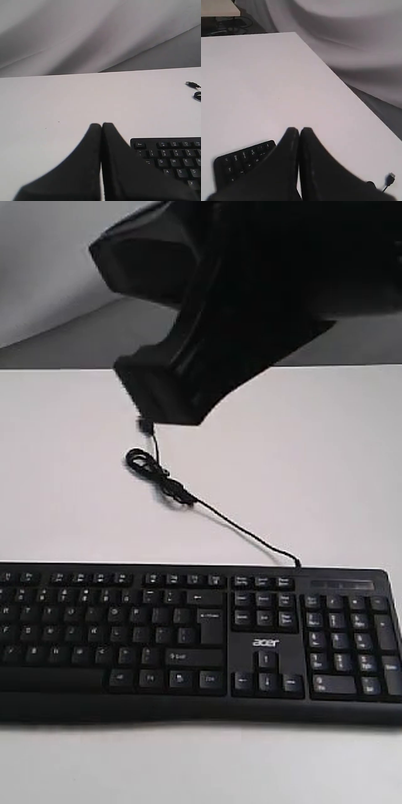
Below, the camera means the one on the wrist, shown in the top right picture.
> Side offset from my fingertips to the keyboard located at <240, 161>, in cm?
Left: 12.2cm.
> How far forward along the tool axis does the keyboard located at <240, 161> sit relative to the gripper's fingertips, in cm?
Approx. 31.3cm.
